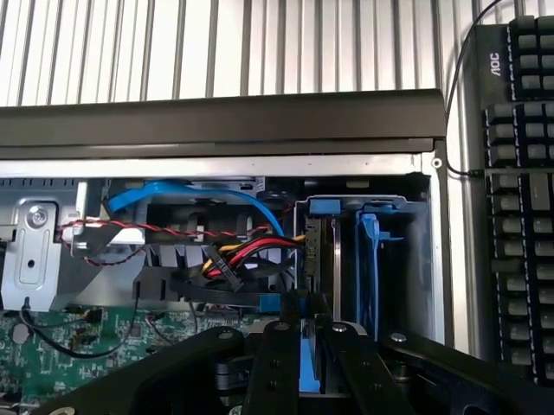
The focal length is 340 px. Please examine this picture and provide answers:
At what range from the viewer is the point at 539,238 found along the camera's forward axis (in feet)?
0.922

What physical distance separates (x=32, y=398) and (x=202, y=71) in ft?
1.278

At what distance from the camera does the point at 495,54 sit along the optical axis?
1.063 ft

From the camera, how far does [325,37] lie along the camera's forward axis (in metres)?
0.378

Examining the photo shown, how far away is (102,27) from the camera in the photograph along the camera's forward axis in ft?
1.369

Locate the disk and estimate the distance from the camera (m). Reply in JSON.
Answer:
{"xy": [337, 268], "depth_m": 0.186}

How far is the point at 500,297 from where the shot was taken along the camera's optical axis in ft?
0.935

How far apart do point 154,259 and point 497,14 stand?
416 mm

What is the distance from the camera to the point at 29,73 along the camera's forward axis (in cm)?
42.4

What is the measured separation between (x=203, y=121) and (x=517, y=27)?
31.6cm

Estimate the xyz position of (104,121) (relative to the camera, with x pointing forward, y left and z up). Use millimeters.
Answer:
(194, 99, 52)

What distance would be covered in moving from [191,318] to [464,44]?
381mm

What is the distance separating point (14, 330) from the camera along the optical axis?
0.346 m

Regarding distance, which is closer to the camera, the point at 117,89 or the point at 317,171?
the point at 317,171

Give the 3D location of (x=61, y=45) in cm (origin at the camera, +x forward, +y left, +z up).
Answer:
(42.2, 27.1, 20.8)

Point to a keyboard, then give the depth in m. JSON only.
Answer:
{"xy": [519, 191], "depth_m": 0.290}

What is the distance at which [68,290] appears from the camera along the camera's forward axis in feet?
0.900

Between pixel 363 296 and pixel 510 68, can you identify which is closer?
pixel 363 296

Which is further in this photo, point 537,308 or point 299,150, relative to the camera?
point 537,308
